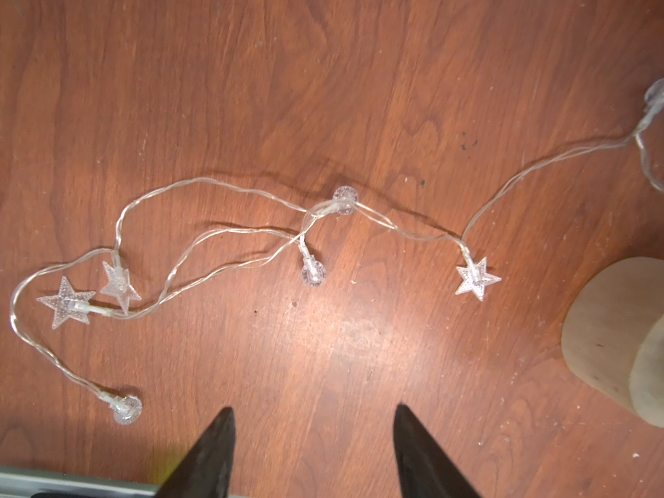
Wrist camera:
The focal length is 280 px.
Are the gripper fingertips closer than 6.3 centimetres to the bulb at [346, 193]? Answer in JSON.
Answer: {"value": false}
